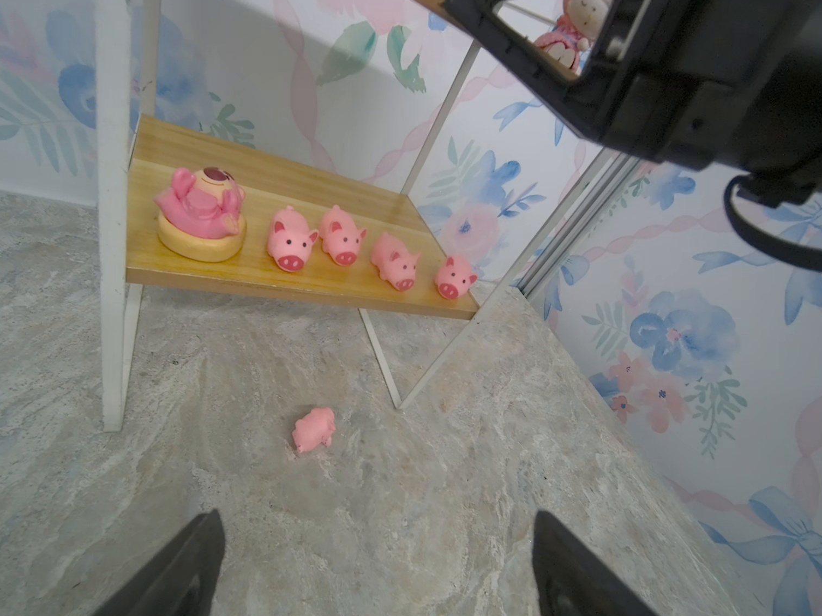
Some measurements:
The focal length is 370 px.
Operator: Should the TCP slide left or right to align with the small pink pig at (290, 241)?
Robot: Left, as far as I can tell.
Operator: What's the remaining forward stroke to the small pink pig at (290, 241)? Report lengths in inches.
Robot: 7.3 inches or so.
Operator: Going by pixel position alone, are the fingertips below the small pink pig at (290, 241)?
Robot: Yes.
